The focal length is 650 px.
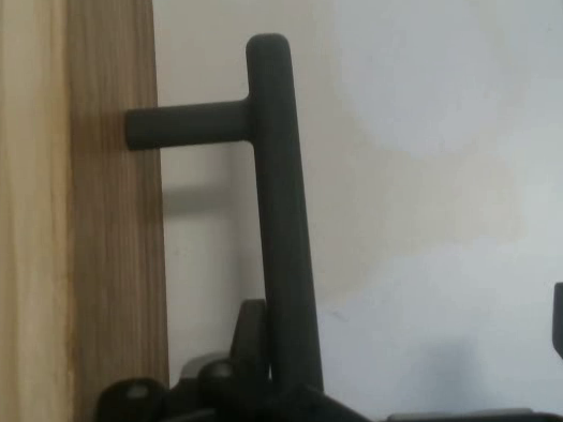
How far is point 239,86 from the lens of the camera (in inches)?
11.13

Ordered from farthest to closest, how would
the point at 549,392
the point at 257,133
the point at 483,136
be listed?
the point at 483,136, the point at 549,392, the point at 257,133

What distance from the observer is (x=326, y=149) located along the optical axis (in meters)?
0.28

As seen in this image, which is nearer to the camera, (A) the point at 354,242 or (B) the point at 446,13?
(A) the point at 354,242

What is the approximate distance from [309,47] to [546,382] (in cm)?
16.8

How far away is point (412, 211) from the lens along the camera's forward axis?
267mm

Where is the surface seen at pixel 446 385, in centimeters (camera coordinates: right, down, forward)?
(6.3, 6.7, 25.1)

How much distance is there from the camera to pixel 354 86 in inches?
11.03

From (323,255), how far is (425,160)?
5.9 centimetres

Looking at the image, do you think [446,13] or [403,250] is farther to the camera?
[446,13]

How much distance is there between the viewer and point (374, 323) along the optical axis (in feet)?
0.84

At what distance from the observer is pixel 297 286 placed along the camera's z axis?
0.546 ft

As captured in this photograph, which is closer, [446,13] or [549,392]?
[549,392]

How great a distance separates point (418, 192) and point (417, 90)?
4.5 centimetres

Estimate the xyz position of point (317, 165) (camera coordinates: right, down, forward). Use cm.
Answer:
(1.5, -1.9, 27.3)

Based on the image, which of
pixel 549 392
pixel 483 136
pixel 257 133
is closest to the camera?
pixel 257 133

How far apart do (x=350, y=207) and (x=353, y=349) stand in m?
0.06

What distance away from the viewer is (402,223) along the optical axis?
0.27 meters

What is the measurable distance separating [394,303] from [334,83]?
98 millimetres

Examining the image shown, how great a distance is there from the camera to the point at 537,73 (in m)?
0.28

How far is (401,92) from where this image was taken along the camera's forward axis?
27.9cm

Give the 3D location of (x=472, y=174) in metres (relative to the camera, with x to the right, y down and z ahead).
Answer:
(0.079, -0.015, 0.269)

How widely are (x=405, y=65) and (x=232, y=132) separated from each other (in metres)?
0.13
